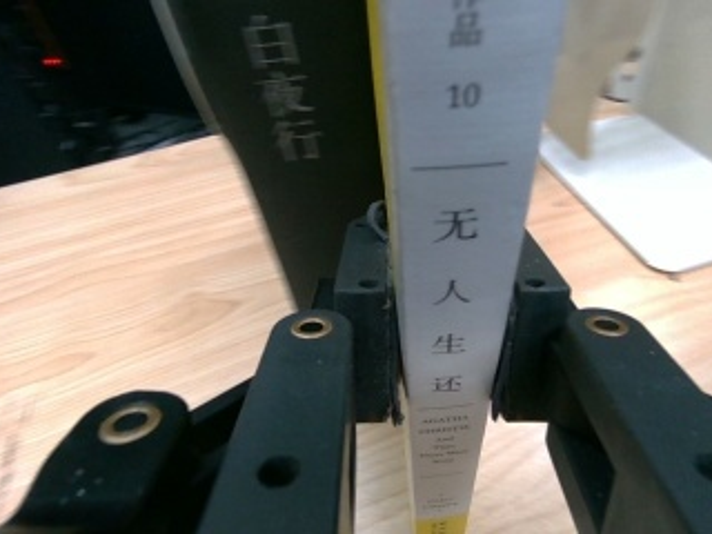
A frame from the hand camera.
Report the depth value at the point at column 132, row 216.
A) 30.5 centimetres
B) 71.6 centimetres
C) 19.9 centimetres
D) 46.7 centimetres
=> A
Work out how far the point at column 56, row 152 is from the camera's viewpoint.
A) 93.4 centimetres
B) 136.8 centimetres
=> B
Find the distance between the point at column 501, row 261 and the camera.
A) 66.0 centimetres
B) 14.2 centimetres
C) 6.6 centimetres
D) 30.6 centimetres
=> C
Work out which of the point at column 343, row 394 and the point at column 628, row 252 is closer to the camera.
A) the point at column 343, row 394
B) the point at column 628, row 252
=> A
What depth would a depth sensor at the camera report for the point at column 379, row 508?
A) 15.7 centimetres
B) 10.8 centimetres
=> A
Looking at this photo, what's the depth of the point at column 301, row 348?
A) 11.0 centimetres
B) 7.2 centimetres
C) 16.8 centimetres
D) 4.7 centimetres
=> B
